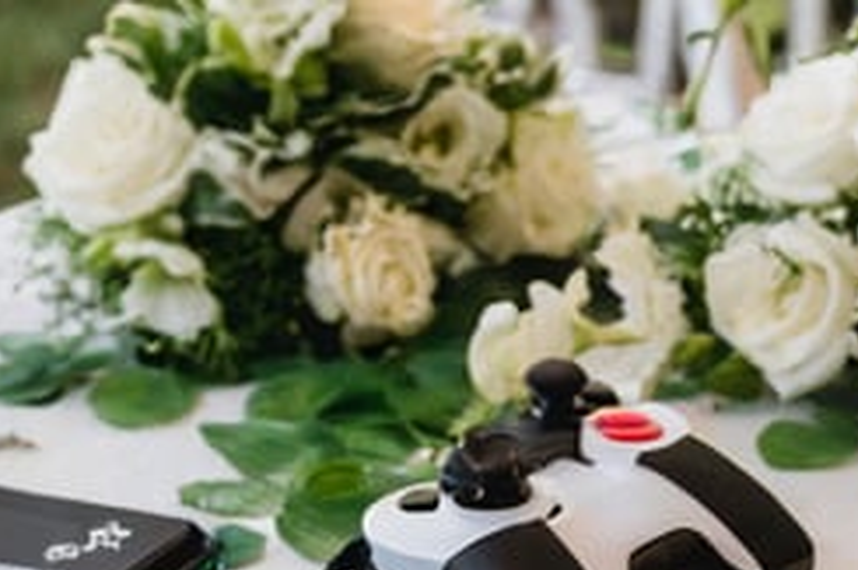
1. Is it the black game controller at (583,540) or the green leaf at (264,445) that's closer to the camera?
black game controller
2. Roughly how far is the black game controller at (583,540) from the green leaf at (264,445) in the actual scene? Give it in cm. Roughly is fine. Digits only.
20
